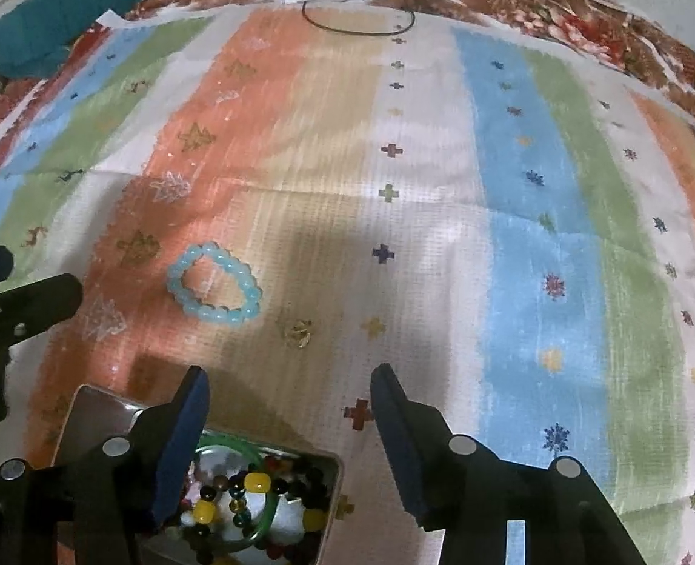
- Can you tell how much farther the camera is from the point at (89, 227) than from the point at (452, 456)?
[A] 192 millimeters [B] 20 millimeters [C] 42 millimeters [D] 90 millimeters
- [A] 192 millimeters
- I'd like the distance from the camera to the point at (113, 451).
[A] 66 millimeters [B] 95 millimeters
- [A] 66 millimeters
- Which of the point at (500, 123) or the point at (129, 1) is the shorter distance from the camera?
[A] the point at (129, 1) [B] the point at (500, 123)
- [B] the point at (500, 123)
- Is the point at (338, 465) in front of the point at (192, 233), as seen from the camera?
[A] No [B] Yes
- [B] Yes
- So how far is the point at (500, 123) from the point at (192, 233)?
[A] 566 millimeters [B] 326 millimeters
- [B] 326 millimeters
